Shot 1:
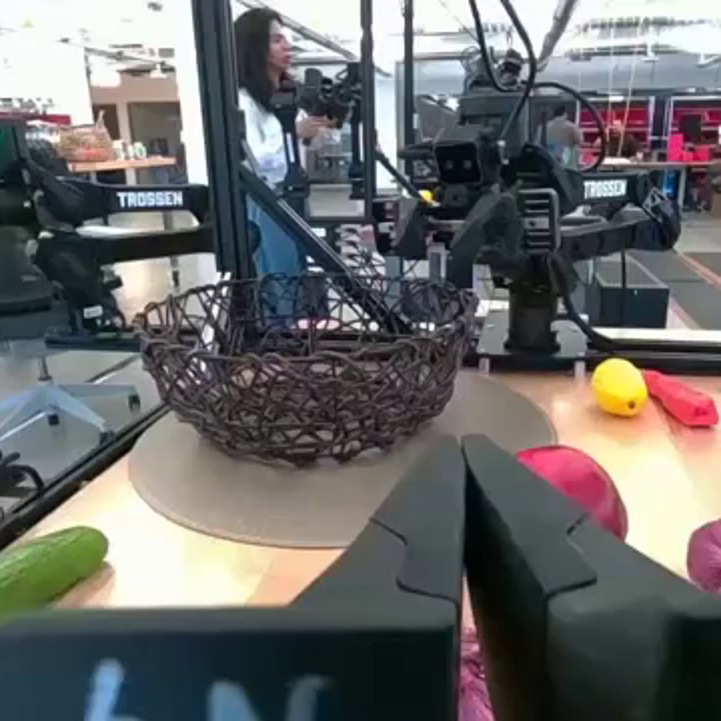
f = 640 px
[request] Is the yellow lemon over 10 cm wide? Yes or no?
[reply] No
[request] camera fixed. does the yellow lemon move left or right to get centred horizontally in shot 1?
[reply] Left
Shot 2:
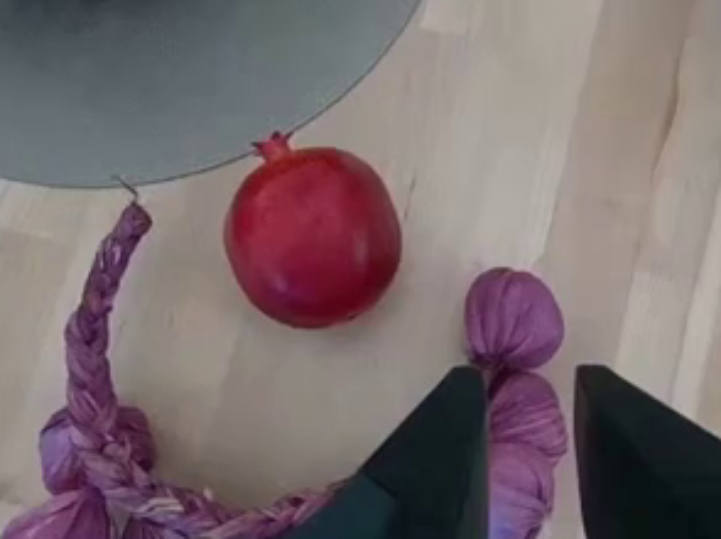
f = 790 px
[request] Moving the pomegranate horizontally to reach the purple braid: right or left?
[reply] Left
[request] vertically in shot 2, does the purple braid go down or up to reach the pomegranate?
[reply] Up
